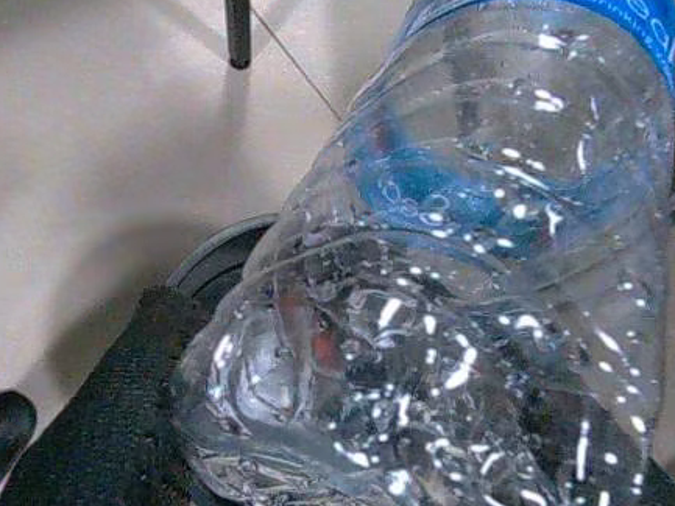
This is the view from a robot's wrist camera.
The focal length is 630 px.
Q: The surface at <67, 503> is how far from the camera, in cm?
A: 5.7 cm.
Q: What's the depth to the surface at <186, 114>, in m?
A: 0.775 m.
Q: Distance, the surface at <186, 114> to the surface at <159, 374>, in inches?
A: 29.3 in.
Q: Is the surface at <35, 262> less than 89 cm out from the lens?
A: Yes.
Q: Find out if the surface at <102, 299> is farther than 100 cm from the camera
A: No.
